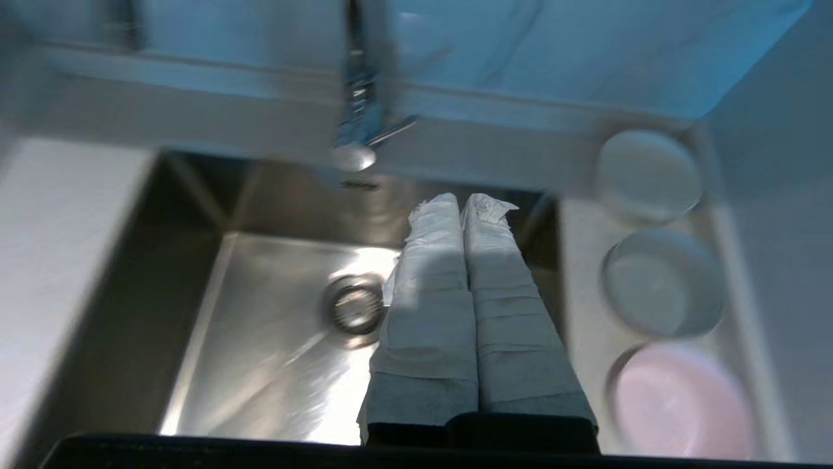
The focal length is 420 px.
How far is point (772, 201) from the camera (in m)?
0.448
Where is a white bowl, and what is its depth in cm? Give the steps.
Location: (649, 187)
Edge pixels: (597, 167), (700, 185)
Size in the image = √((700 - 597)² + (185 - 167)²) = 105 px
Actual size ≈ 12.4 cm
Distance from the camera = focal length · actual size / size in the image = 420 · 12.4 / 105 = 49.6 cm
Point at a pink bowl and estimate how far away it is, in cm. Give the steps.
Location: (684, 415)
Edge pixels: (613, 398), (747, 403)
Size in the image = √((747 - 613)² + (403 - 398)²) = 134 px
Actual size ≈ 13.6 cm
Distance from the camera = focal length · actual size / size in the image = 420 · 13.6 / 134 = 42.6 cm
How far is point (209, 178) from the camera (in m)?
0.585
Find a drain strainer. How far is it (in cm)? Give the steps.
Location: (354, 308)
Edge pixels: (354, 275), (354, 335)
Size in the image = 335 - 275 = 60 px
Actual size ≈ 9.9 cm
Distance from the camera = focal length · actual size / size in the image = 420 · 9.9 / 60 = 69.3 cm
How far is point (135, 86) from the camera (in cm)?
57.2
